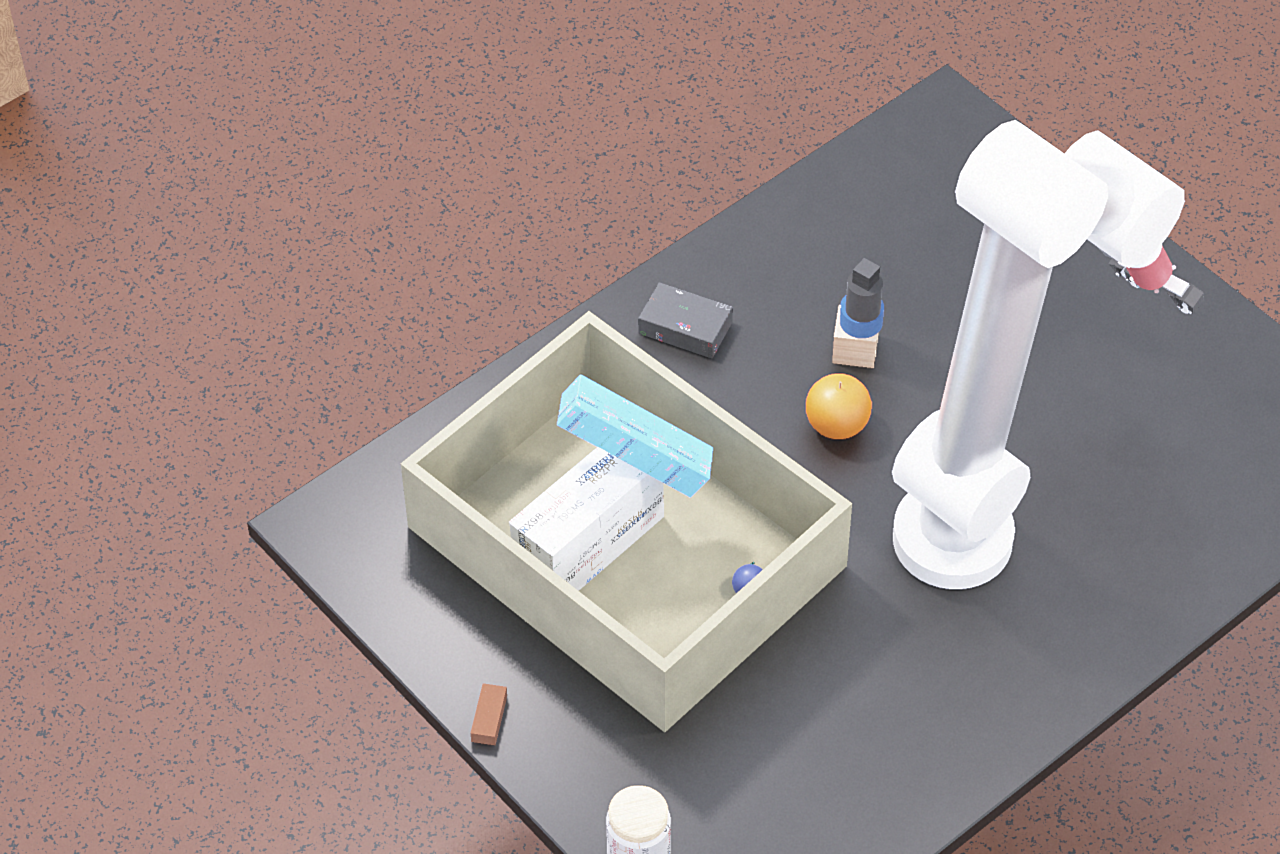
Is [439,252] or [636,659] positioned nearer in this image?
[636,659]

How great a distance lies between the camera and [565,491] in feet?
10.961

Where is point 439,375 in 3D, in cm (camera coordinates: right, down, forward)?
(-29.6, -7.6, 447.0)

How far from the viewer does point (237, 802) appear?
4030 mm

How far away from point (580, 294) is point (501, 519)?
1.161 metres

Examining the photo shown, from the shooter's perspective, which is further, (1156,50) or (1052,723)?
(1156,50)

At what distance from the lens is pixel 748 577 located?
3348 millimetres

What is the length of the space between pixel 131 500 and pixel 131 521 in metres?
0.037

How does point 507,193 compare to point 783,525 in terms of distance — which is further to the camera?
point 507,193

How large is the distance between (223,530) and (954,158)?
1.213 meters

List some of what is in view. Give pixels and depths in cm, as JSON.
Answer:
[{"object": "box", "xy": [685, 320], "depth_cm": 358.7}]

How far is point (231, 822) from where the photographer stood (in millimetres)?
4012

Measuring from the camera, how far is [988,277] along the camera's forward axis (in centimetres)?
306.6

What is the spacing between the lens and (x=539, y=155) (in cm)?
473.6

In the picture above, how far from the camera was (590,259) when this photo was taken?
460.5 cm

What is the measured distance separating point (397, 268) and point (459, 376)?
23.3 cm

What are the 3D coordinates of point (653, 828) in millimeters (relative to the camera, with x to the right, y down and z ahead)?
(14, 403, 3034)

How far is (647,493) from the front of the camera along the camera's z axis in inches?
133.03
